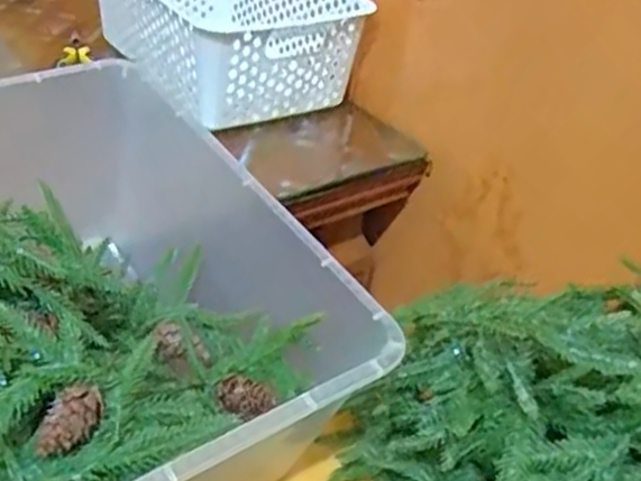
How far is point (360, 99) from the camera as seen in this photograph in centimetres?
87.5

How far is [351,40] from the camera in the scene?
2.701ft

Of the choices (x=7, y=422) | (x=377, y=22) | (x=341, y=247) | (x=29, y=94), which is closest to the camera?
(x=7, y=422)

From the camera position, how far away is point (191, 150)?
0.604 meters

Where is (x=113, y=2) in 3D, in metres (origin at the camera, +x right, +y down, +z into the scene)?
(-0.237, -0.274, 0.877)

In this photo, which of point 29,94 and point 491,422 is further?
point 29,94

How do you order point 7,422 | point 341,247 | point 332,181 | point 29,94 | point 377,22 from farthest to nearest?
1. point 341,247
2. point 377,22
3. point 332,181
4. point 29,94
5. point 7,422

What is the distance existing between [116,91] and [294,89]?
30.4 cm

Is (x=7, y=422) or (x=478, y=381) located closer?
(x=7, y=422)

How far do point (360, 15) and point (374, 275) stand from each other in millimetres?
303

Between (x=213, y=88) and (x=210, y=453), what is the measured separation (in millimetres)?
488

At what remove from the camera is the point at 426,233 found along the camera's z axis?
33.85 inches

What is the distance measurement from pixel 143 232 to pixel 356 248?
348 mm

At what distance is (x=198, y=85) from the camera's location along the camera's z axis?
76.1 centimetres

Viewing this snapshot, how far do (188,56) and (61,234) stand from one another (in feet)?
1.177

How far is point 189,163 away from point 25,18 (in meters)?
0.539

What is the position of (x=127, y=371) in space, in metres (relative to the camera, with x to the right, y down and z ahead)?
(-0.094, 0.064, 0.372)

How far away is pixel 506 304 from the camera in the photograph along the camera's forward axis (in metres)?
0.425

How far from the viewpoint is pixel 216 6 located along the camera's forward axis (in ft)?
3.372

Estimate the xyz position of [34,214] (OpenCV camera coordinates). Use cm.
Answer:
(-16.6, -1.5, 43.7)

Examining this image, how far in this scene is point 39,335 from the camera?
36.4 cm

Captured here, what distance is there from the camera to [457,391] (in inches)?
17.04

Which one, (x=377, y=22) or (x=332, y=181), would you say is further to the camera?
(x=377, y=22)
